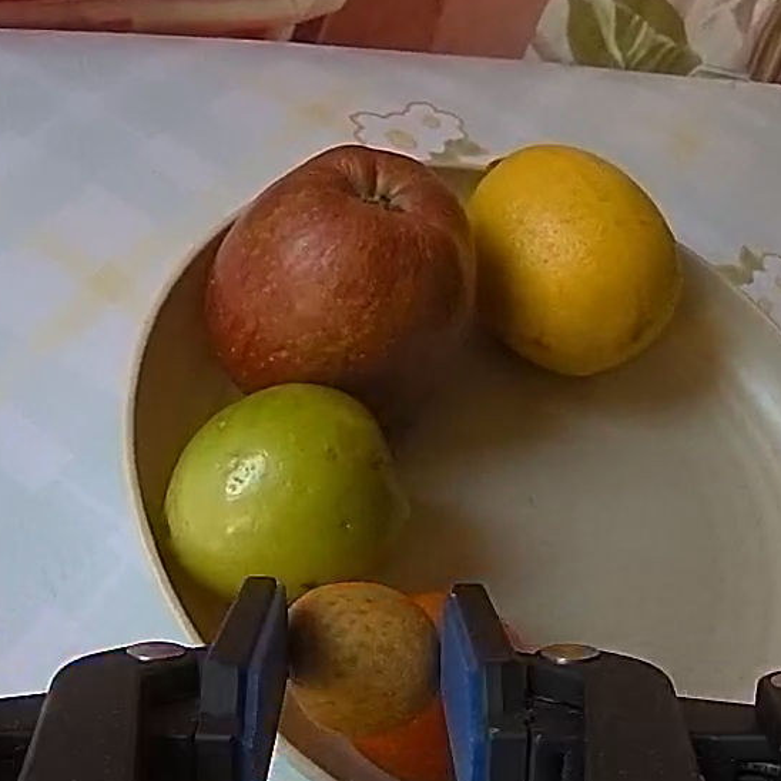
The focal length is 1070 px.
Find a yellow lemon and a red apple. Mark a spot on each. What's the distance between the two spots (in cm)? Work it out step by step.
Yellow lemon: at (579, 260), depth ~ 25.7 cm
Red apple: at (342, 280), depth ~ 21.8 cm
Offset in the image plane ~ 5.8 cm
Depth offset = 25.7 - 21.8 = 3.9 cm
Total distance = sqrt(offset in the image plane**2 + depth offset**2) = sqrt(5.8**2 + 3.9**2) = 7.0 cm
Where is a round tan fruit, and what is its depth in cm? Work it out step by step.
Position in the image: (365, 652)
Edge pixels: (363, 582), (363, 734)
Apparent size = 734 - 582 = 152 px
Real size ~ 2.2 cm
Depth = focal length * real size / apparent size = 1070 * 2.2 / 152 = 15.5 cm
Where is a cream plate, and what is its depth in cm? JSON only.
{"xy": [659, 510], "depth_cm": 26.9}
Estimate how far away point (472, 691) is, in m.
0.110
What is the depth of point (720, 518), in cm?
27.3
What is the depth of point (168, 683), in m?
0.107
